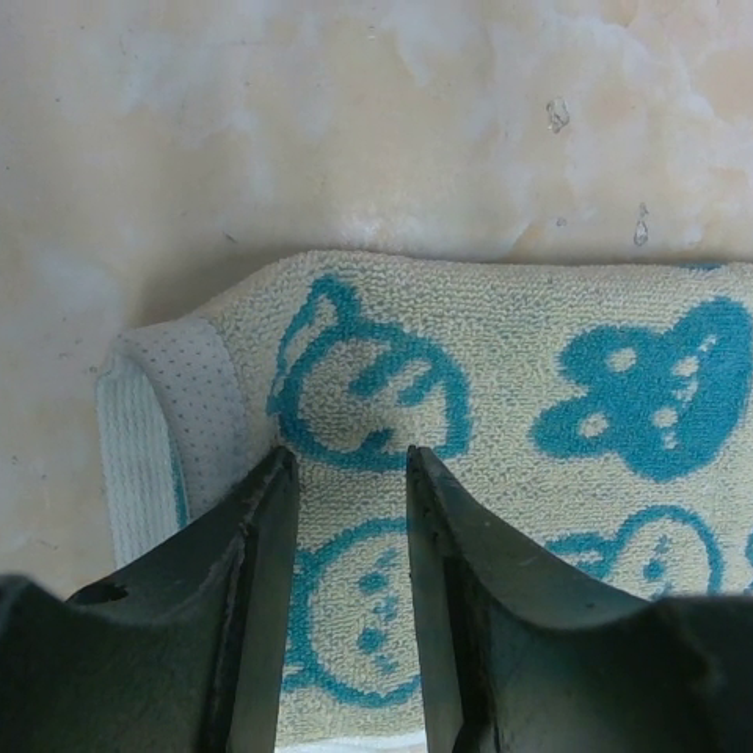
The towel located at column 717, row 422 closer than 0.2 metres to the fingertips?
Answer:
yes
